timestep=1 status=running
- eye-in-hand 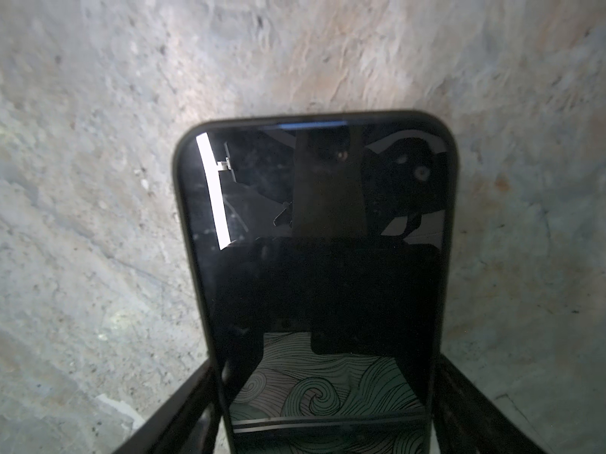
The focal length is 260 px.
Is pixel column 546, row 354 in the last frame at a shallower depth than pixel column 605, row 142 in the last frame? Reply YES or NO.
NO.
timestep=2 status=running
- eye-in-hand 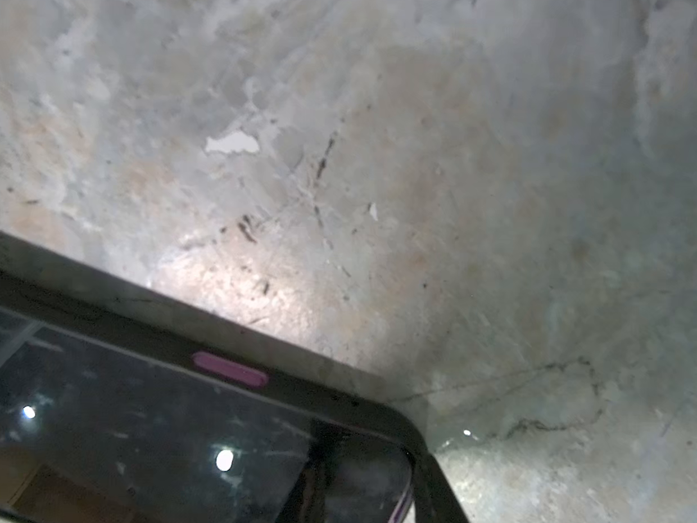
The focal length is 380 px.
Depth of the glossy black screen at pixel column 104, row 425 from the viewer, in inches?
3.9in.
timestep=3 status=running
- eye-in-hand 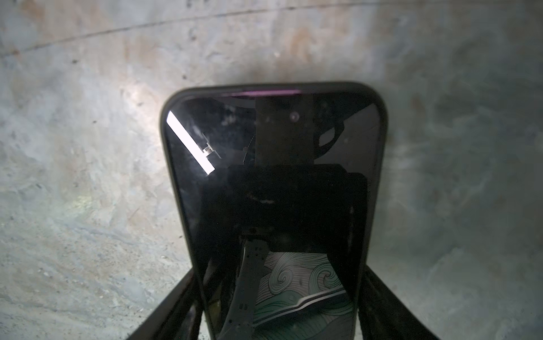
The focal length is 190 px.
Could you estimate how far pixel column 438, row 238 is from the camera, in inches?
4.1in.
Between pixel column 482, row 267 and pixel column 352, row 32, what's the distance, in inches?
5.6in.
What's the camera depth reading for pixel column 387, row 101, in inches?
3.3in.
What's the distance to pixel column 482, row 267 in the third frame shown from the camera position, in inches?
4.4in.
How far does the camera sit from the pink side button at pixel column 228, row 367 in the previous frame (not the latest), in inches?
3.6in.
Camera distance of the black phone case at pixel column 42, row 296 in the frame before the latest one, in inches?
3.7in.
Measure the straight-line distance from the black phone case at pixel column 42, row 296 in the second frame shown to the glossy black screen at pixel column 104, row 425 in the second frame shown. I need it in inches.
1.3in.
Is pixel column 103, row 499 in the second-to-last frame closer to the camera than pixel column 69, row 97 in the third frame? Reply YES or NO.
NO.
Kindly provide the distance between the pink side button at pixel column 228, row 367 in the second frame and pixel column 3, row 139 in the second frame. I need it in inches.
2.7in.
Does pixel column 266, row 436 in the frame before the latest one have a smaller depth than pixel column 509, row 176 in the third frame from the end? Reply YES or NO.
NO.
